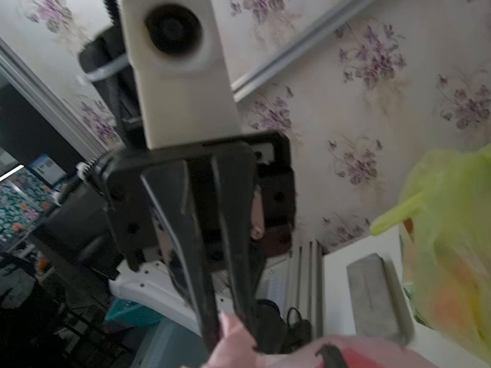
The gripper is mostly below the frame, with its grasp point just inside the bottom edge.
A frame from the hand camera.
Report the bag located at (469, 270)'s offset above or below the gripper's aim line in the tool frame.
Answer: Down by 5.9 in
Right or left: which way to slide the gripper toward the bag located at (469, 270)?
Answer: Right
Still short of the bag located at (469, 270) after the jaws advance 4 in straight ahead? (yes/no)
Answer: Yes
